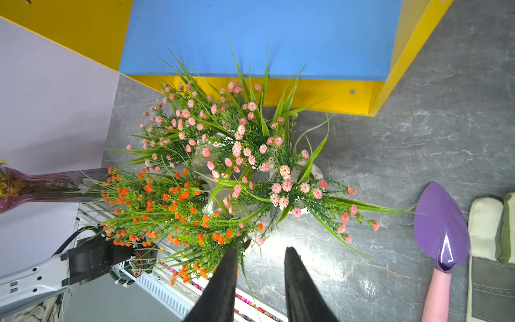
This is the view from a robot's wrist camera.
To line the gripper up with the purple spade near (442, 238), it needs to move 25 cm to the right.
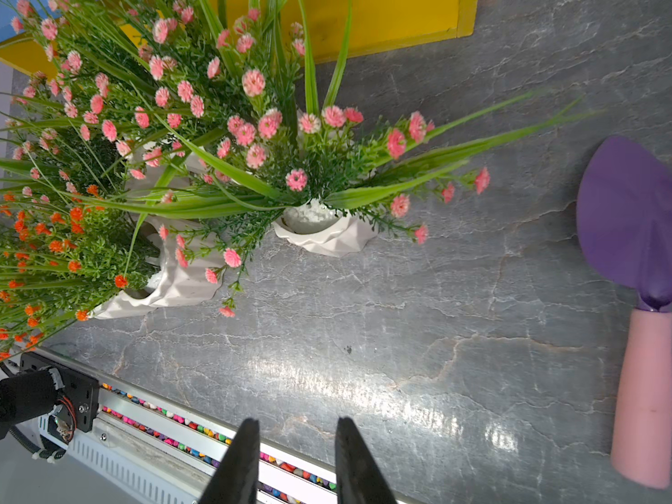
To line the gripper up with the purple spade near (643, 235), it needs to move 21 cm to the right.
